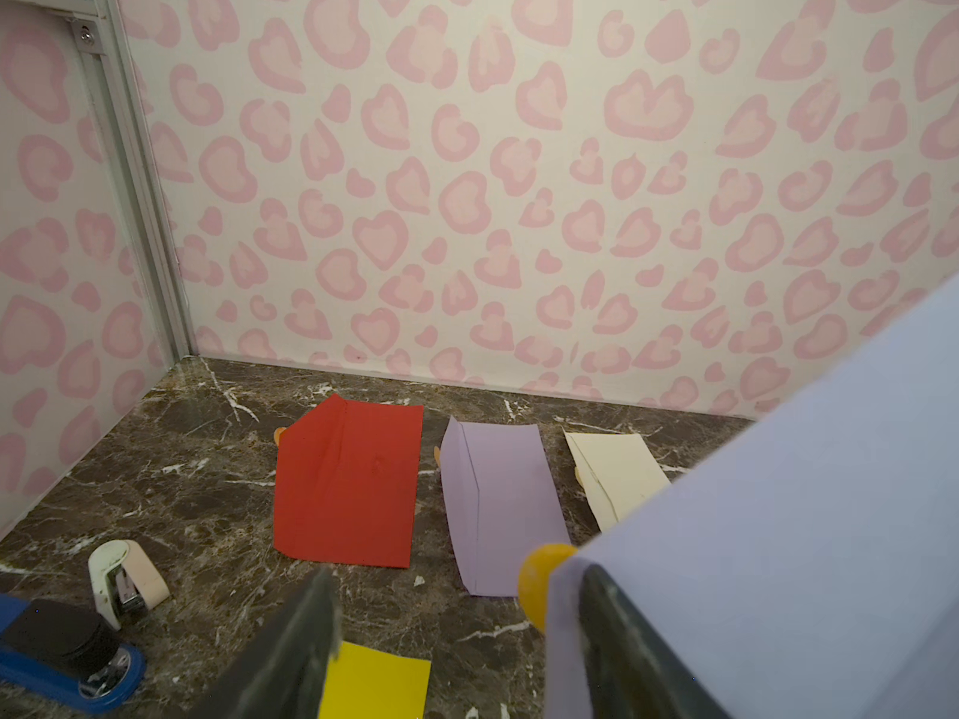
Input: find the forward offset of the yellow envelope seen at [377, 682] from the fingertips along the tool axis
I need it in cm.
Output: Along the tool axis, the yellow envelope seen at [377, 682] sits beyond the tool tip by 10.5 centimetres.
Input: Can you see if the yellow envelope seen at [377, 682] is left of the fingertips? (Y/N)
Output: Y
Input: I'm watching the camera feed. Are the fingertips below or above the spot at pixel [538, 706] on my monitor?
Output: In the 2D image, the fingertips are above the spot at pixel [538, 706].
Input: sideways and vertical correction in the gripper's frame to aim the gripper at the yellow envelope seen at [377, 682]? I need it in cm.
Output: To line the gripper up with the yellow envelope seen at [377, 682] in its own frame, it should move 5.7 centimetres left and 25.3 centimetres down.
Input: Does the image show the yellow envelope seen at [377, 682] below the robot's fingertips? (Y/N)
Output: Y.
